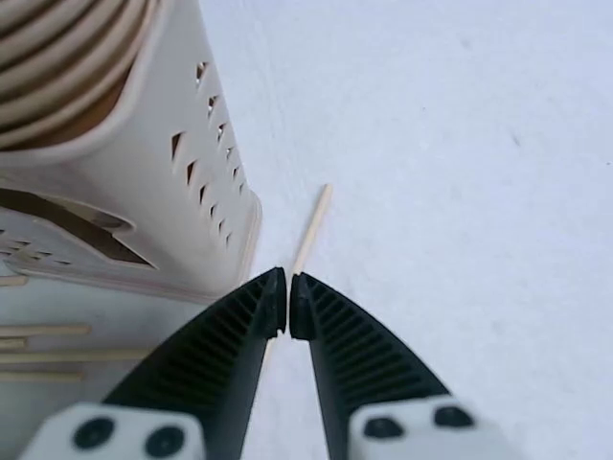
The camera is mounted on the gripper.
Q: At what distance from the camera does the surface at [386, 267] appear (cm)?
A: 24.4 cm.
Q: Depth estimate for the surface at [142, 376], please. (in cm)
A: 9.0 cm.
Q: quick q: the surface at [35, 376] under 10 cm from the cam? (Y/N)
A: N.
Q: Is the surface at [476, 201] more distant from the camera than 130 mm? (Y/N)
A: Y.
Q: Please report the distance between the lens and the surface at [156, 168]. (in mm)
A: 115 mm.
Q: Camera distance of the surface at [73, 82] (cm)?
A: 8.7 cm.
